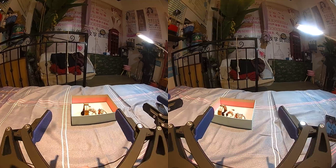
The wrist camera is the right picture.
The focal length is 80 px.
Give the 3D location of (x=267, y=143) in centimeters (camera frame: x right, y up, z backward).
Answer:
(5.2, -18.1, -18.8)

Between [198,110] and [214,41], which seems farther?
[214,41]

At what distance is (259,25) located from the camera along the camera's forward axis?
226.6 centimetres

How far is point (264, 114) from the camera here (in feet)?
1.131

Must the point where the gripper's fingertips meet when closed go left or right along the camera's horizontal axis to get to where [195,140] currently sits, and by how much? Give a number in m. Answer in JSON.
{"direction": "left", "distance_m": 0.036}

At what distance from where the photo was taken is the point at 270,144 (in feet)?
0.616

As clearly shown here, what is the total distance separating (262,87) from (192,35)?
6.566 ft

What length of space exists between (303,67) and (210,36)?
3352 mm

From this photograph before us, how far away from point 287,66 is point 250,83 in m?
1.610

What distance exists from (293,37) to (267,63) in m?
1.900

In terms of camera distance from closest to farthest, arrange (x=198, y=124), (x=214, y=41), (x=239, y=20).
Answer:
(x=198, y=124)
(x=214, y=41)
(x=239, y=20)

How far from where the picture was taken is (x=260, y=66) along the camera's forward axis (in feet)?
5.595

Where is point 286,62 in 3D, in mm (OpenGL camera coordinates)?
(1134, 675, -2360)

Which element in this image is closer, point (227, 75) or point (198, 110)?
point (198, 110)

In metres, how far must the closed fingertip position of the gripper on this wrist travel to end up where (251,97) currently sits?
0.374

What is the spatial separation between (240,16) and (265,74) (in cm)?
192.8

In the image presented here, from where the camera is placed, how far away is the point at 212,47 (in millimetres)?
2098

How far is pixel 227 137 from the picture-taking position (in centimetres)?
21.2

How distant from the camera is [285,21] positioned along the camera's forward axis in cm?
228.2

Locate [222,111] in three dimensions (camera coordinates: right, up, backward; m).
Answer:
(-0.121, -0.116, -0.302)

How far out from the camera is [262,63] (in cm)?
182.7

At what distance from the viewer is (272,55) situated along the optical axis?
2.641 m

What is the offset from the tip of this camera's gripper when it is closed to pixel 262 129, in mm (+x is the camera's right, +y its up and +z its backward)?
(50, -126, -117)

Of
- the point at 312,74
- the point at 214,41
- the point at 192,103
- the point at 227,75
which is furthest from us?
the point at 312,74

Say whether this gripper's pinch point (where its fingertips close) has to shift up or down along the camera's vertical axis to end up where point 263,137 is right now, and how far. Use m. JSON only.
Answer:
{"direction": "down", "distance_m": 0.136}

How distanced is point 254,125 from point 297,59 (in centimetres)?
317.7

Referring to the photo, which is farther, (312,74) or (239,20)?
(312,74)
